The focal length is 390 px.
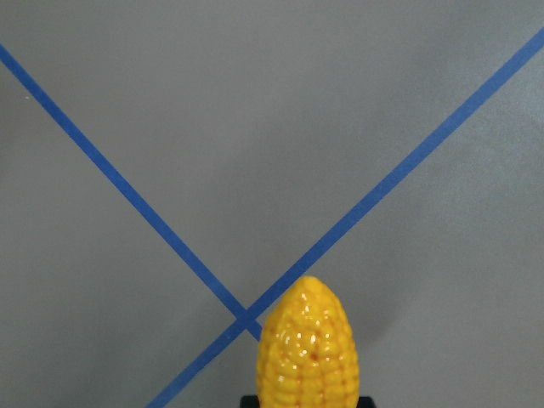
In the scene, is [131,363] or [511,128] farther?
[131,363]

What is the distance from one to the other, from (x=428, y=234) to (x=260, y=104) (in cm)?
16.0

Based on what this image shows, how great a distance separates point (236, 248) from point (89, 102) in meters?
0.173

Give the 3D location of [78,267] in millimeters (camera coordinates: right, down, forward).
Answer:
(-159, 53, 323)

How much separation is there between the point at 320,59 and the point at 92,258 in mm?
243

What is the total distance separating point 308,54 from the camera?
0.302 meters

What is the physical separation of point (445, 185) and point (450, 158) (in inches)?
0.80

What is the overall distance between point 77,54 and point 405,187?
288 millimetres

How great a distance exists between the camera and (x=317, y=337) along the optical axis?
0.619 ft

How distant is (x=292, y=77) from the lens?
0.303 metres

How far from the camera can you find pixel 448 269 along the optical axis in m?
0.284

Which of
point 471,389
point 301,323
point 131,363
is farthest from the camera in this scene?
point 131,363

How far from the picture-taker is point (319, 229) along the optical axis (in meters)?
0.297

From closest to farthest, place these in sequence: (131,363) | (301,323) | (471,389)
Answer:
1. (301,323)
2. (471,389)
3. (131,363)

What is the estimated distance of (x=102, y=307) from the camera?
0.319m

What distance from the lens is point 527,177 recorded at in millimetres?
279

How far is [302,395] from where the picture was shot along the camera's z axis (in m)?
0.182

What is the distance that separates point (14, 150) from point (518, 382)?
43.4cm

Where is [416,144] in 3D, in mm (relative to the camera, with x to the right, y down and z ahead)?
(106, -43, 290)

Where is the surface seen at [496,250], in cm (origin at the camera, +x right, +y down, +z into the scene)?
(16.1, 3.4, 28.0)

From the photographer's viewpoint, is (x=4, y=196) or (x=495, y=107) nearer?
(x=495, y=107)

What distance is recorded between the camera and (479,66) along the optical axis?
28.5 centimetres

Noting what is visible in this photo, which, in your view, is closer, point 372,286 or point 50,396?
point 372,286
